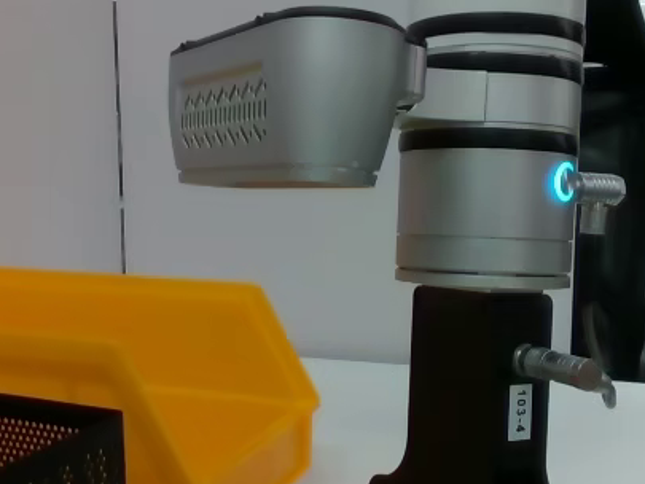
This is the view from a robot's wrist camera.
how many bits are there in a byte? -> there are eight bits in a byte.
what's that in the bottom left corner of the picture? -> it's a black container with lots of small holes in its side.
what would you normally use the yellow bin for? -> it's normally used for storing or sorting small items.
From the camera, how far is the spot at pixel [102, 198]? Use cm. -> Approximately 85.2 cm.
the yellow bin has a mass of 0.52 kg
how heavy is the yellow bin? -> the yellow bin has a mass of 0.52 kg.
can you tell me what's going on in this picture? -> a silver and black robotic device with a glowing blue ring stands on a white surface, with a yellow bin and part of a black perforated container to its left.
